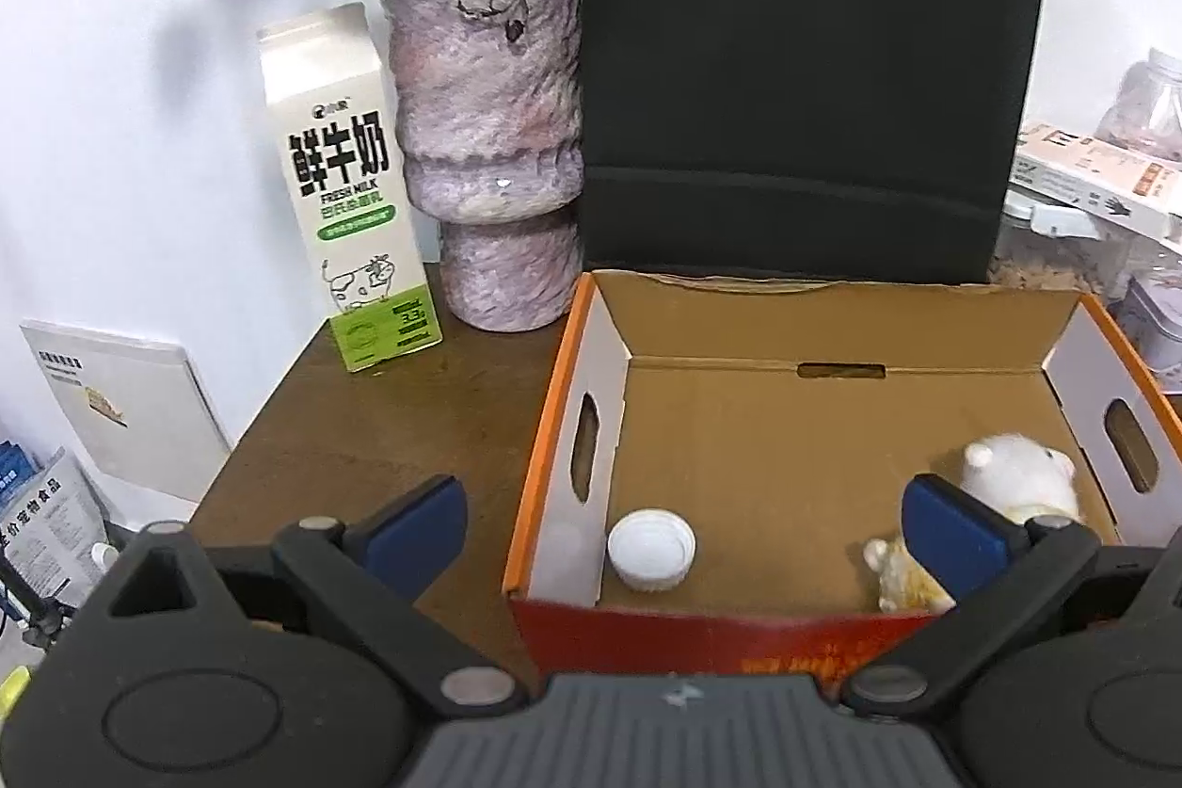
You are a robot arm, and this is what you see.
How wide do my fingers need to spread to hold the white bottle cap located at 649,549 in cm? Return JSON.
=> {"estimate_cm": 4.1}
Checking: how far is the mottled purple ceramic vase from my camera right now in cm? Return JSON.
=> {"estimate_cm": 38.0}
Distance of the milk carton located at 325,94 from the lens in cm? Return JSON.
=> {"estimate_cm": 34.7}
